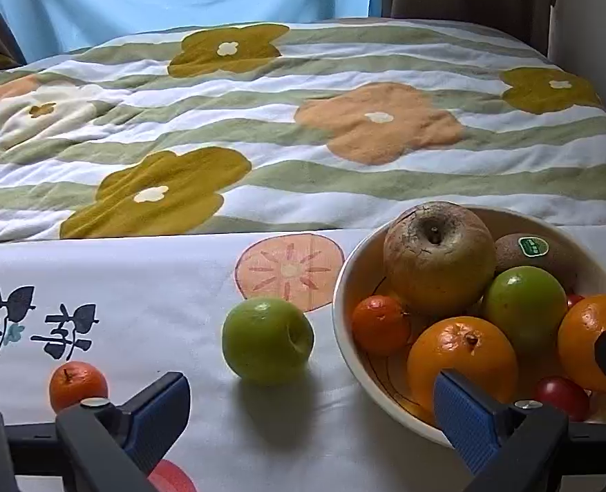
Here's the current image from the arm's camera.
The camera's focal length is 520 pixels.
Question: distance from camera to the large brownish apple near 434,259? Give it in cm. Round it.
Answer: 30 cm.

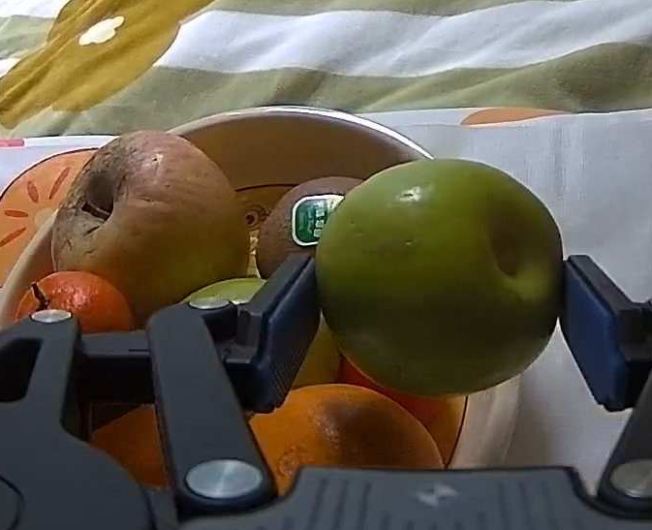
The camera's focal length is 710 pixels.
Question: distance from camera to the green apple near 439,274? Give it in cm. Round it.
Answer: 12 cm.

